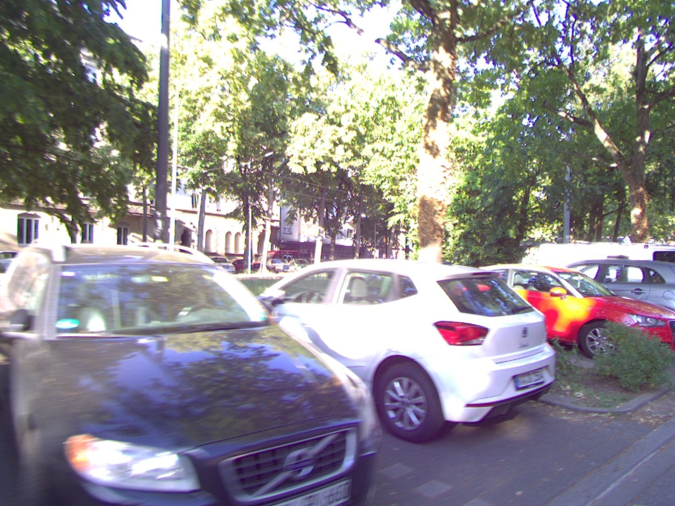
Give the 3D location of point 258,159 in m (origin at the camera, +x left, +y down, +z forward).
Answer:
(6.06, -6.85, 37.42)

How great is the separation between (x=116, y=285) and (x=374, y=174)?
1116 inches

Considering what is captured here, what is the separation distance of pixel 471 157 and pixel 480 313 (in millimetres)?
26366

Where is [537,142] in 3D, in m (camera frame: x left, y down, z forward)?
(-7.04, -3.74, 17.91)

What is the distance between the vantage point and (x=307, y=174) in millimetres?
33700

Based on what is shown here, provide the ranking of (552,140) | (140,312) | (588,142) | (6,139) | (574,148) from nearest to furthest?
1. (140,312)
2. (6,139)
3. (588,142)
4. (574,148)
5. (552,140)

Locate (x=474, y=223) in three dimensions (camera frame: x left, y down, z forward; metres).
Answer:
(-7.63, -1.57, 28.12)

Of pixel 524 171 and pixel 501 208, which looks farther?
pixel 501 208

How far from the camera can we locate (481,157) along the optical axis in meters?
29.7

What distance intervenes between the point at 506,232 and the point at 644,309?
16856mm

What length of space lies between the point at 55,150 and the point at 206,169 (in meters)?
18.9

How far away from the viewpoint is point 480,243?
29.3 m

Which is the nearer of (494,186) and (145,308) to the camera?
(145,308)

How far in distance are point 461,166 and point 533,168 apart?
11.2 metres

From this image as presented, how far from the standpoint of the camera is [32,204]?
1107 cm

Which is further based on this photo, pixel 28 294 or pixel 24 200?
pixel 24 200

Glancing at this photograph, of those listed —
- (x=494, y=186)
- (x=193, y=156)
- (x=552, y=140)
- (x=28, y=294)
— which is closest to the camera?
(x=28, y=294)

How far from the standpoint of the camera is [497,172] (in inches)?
944

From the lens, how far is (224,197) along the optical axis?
4464 centimetres

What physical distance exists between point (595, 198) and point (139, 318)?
28786 millimetres

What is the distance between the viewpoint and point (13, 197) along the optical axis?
10778 mm

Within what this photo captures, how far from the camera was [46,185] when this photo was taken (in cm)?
959

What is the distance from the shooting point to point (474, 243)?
28.0 meters
